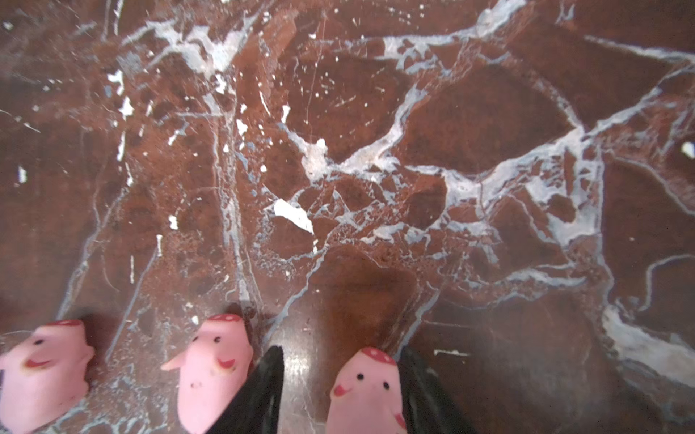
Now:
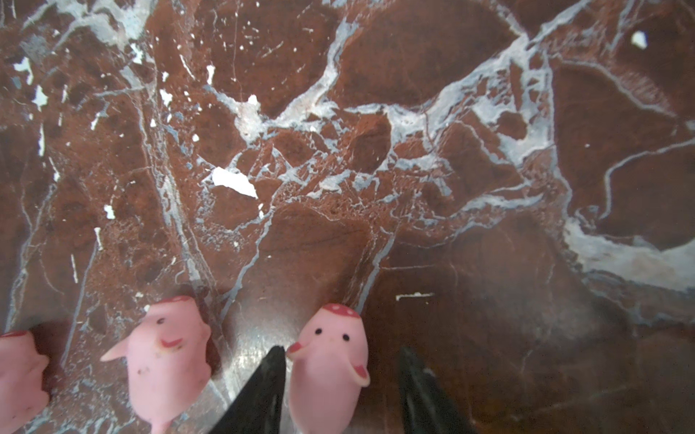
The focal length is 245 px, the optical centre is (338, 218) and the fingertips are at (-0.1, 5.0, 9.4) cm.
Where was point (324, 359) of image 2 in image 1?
[366, 406]
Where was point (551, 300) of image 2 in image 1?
[585, 381]
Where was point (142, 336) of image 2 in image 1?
[199, 351]
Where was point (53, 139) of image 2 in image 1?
[132, 147]
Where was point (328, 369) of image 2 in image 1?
[369, 417]
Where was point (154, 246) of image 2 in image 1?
[210, 261]
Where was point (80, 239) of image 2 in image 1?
[142, 243]
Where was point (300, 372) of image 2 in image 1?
[344, 417]
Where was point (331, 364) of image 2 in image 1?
[372, 413]
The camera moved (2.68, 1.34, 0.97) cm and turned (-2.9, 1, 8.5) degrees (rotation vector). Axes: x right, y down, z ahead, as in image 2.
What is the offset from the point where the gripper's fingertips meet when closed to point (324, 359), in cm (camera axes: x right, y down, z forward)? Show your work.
In image 1: (366, 406)
Lens distortion: small
Corrected for the turn = (366, 406) rotated by (2.9, -1, -8.5) degrees = (386, 381)
Parallax in x = 386 - 324 = 62 px
Pixels from centre = 386 - 338 = 48 px
Depth = (focal length * move right - pixels from centre * move ahead) / parallax = (245 * 2.68 - 48 * 0.97) / 62 = (656.6 - 46.56) / 62 = 610.04 / 62 = 9.8 cm
Right of the camera ≈ -0.5 cm
Down from the camera ≈ 5.3 cm
Offset = (right, down, depth) - fingertips = (-0.5, 5.3, 9.8) - (-0.1, 5.0, 9.4) = (-0.4, 0.3, 0.4) cm
Between the fingers? yes
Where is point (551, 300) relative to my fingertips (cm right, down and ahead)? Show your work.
In image 1: (585, 381)
Lens distortion: small
Corrected for the turn = (585, 381) rotated by (2.9, -1, -8.5) degrees = (589, 325)
Parallax in x = 589 - 551 = 38 px
Pixels from centre = 589 - 338 = 251 px
Depth = (focal length * move right - pixels from centre * move ahead) / parallax = (245 * 2.68 - 251 * 0.97) / 38 = (656.6 - 243.47) / 38 = 413.13 / 38 = 10.9 cm
Right of the camera ≈ 9.5 cm
Down from the camera ≈ 3.4 cm
Offset = (right, down, depth) - fingertips = (9.5, 3.4, 10.9) - (-0.1, 5.0, 9.4) = (9.6, -1.6, 1.5) cm
Between the fingers? no
